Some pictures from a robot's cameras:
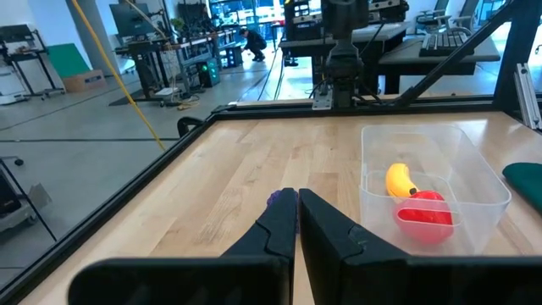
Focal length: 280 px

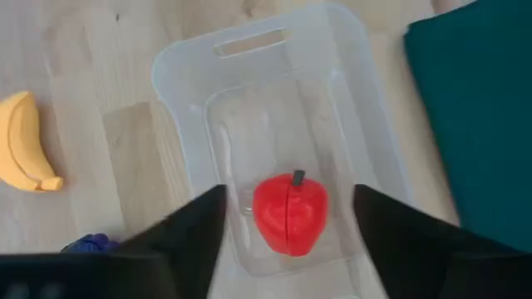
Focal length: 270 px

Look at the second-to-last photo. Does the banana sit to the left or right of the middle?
right
